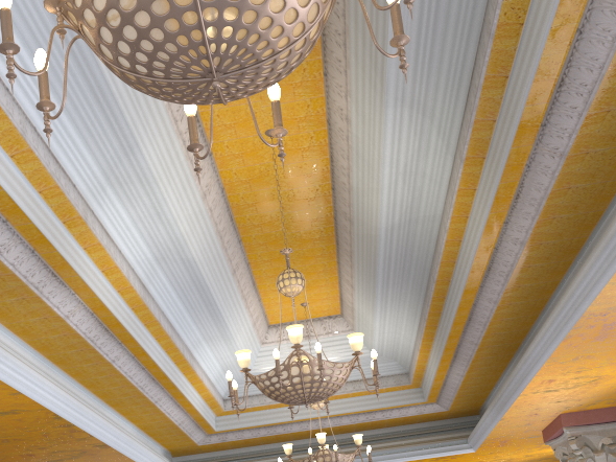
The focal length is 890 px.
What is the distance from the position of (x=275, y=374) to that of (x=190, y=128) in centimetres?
324

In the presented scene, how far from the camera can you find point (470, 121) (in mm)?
5583

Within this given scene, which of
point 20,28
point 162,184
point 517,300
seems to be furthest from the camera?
point 517,300

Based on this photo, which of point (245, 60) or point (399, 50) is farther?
point (399, 50)

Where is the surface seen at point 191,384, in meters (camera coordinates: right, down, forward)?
(-1.30, 1.68, 9.95)

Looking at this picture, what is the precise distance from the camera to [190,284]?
26.9 ft

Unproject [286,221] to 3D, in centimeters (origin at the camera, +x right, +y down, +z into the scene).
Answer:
(-20, -8, 846)

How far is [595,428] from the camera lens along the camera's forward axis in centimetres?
1003

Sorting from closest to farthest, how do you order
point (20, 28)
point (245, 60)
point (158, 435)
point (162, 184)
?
point (245, 60)
point (20, 28)
point (162, 184)
point (158, 435)

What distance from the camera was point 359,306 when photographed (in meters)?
10.1

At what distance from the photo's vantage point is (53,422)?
7255mm

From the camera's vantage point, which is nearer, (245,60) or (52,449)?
(245,60)

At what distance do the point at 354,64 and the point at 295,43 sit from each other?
11.2 ft

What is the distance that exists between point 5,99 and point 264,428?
305 inches

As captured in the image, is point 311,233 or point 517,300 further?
point 311,233

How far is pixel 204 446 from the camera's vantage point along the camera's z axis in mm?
11979

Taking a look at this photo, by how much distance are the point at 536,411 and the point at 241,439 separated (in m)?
4.09

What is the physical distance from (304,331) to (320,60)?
541cm

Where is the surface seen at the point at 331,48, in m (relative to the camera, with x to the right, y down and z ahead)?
(0.13, -1.08, 6.03)

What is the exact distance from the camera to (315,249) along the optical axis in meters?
9.16

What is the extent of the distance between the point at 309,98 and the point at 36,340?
9.07ft

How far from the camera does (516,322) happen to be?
8393 millimetres

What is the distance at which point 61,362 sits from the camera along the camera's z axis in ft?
24.9
